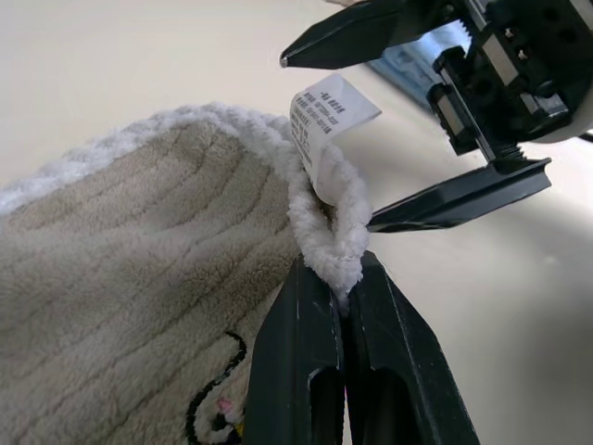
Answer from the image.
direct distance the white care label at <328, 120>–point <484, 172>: 64 mm
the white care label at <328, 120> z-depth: 104 mm
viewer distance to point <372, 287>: 70 mm
